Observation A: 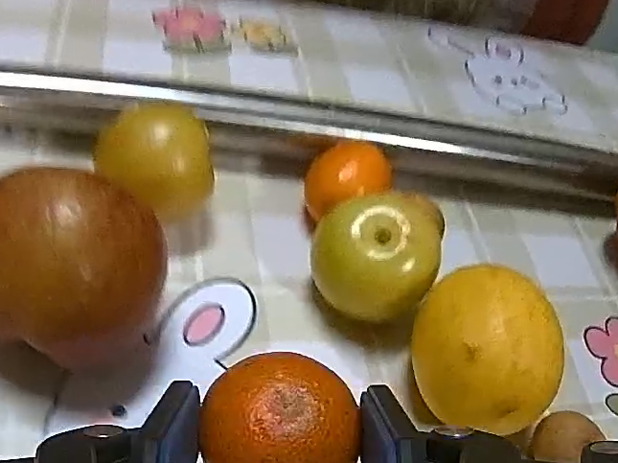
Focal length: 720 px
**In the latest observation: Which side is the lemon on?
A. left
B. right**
B.

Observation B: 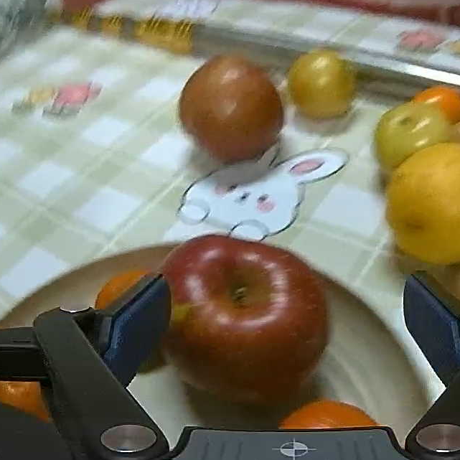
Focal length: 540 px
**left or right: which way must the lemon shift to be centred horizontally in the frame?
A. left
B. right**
A.

